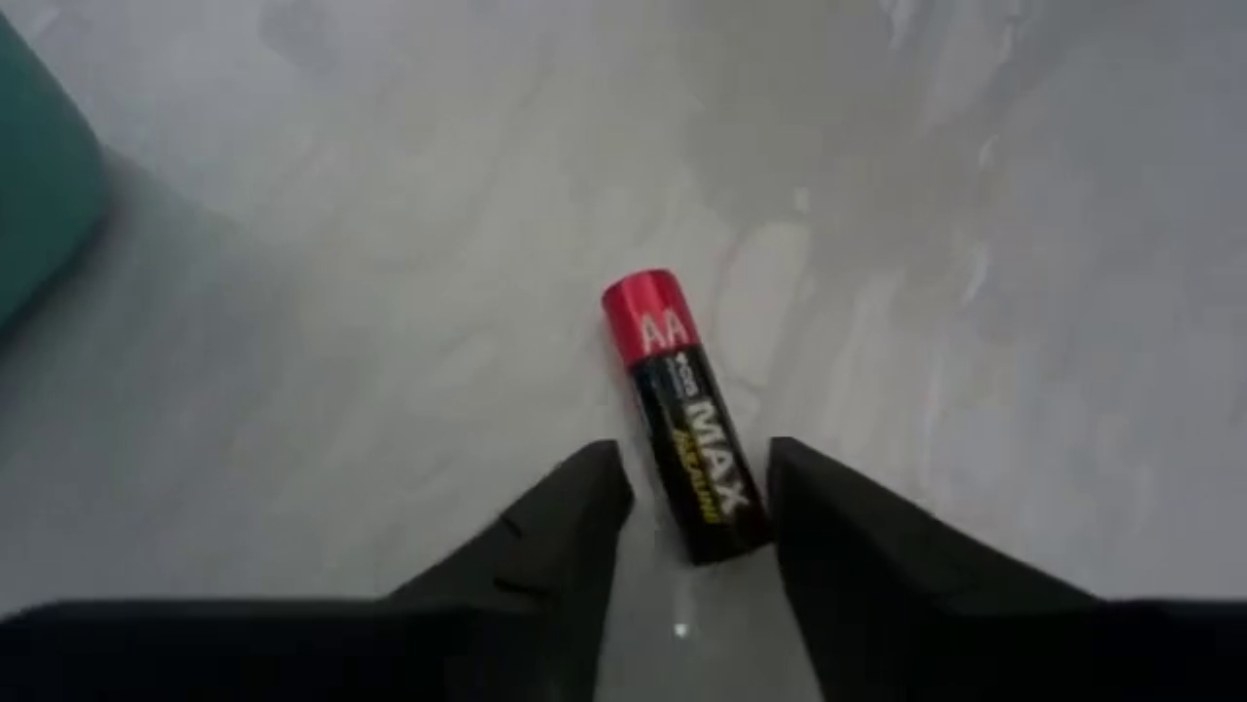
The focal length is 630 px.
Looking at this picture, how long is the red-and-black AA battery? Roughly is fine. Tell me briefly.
Taking its longest dimension, the red-and-black AA battery measures about 5 centimetres.

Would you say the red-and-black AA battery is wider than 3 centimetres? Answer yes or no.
No

